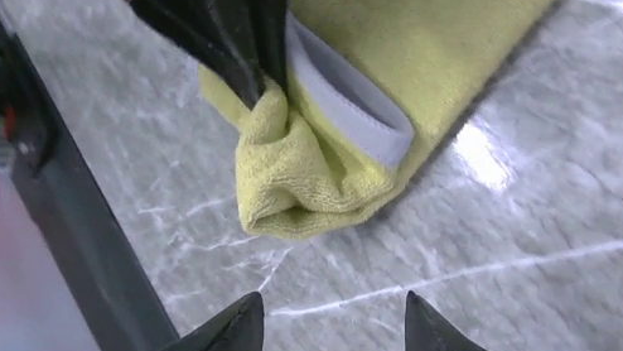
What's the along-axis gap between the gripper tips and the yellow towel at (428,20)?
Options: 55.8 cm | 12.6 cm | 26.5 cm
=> 12.6 cm
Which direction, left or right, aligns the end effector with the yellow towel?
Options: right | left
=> right
